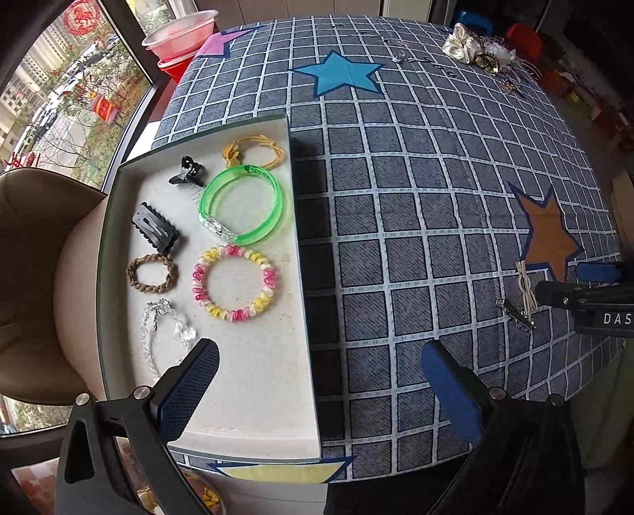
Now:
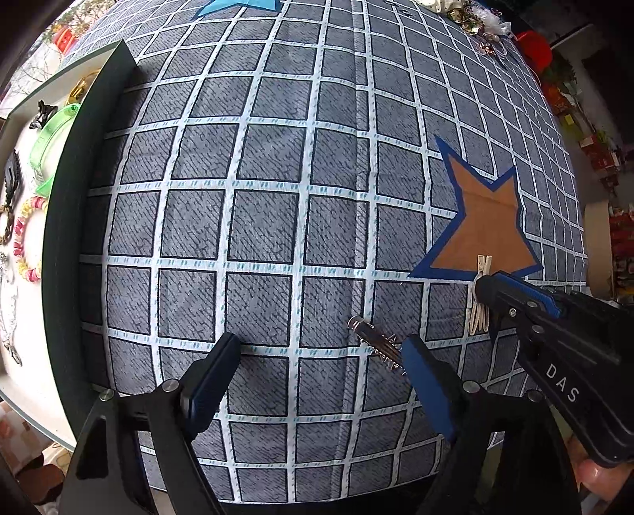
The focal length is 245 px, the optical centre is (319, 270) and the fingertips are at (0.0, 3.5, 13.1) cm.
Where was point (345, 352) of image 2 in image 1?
[497, 320]
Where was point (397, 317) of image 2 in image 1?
[515, 296]
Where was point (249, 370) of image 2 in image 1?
[452, 344]
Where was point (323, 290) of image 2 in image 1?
[482, 287]
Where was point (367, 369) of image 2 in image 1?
[508, 329]
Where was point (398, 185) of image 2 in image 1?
[500, 220]
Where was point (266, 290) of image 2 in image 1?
[456, 292]
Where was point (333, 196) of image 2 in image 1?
[474, 233]
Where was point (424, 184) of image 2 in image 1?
[510, 216]
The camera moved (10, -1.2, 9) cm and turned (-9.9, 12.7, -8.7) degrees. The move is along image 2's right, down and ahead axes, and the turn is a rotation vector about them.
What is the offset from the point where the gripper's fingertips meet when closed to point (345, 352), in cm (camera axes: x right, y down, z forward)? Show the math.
Same point in image 1: (497, 320)
Lens distortion: too large to triangulate
Depth by eye ≈ 13.0 cm
Right of the camera ≈ 1.5 cm
Down from the camera ≈ 4.5 cm
From the fingertips = (right, down, depth) - fingertips = (1.5, 4.5, 13.0) - (0.0, 3.5, 13.1) = (1.5, 1.0, -0.1) cm
Would the fingertips close on that exact spot? yes
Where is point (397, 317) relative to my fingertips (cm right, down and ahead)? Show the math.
Same point in image 1: (515, 296)
Lens distortion: too large to triangulate
Depth by eye ≈ 13.6 cm
Right of the camera ≈ 4.5 cm
Down from the camera ≈ 2.7 cm
From the fingertips = (right, down, depth) - fingertips = (4.5, 2.7, 13.6) - (0.0, 3.5, 13.1) = (4.5, -0.8, 0.5) cm
Would the fingertips close on that exact spot? maybe
